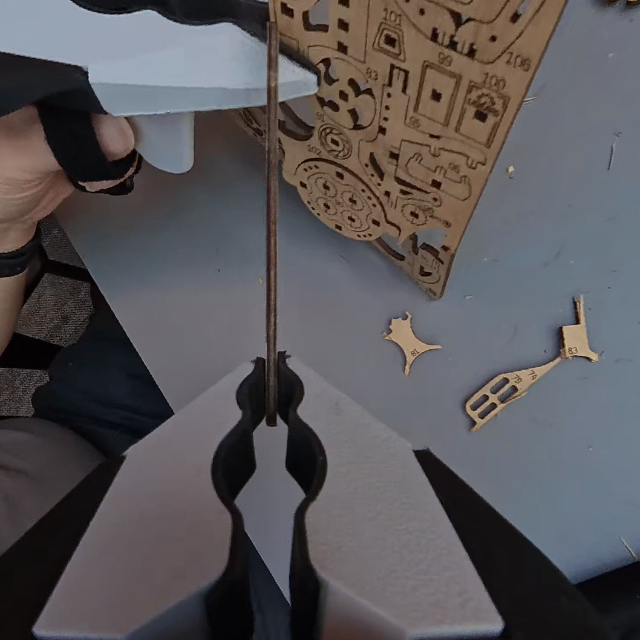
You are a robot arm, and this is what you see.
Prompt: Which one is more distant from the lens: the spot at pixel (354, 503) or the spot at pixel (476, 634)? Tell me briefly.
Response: The spot at pixel (354, 503) lies farther out.

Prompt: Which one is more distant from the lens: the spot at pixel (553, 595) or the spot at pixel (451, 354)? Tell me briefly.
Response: The spot at pixel (451, 354) lies farther out.

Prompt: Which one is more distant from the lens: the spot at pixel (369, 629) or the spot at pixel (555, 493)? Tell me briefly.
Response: The spot at pixel (555, 493) lies farther out.

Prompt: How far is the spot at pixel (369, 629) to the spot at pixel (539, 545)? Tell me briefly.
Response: That's roughly 18.6 centimetres.

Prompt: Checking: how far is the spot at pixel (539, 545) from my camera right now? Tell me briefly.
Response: It's about 21.1 centimetres away.

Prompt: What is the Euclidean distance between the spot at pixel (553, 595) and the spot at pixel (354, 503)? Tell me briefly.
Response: Straight line: 3.1 centimetres.

